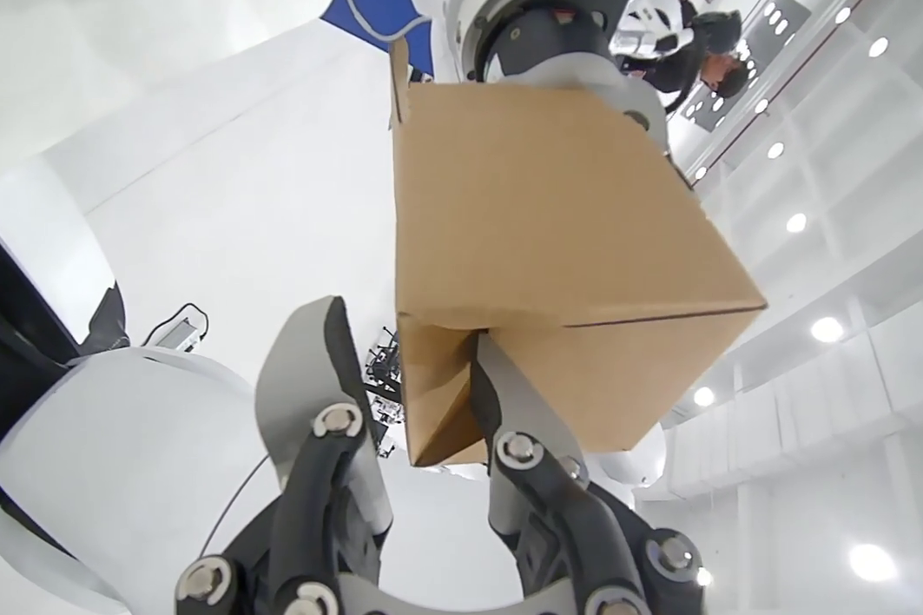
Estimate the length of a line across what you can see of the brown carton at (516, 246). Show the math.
True size ~ 7.9 cm
Edge pixels: (396, 254), (719, 234)
Apparent size = sqrt((719 - 396)**2 + (254 - 234)**2) = 324 px
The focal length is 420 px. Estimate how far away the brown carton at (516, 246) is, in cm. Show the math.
Distance from the camera = focal length * true size / apparent size = 420 * 7.9 / 324 = 10.2 cm
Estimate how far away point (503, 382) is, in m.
0.099
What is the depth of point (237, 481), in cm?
33.0
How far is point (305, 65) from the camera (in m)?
1.636
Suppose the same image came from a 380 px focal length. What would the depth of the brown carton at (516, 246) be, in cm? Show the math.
Distance from the camera = focal length * true size / apparent size = 380 * 7.9 / 324 = 9.3 cm
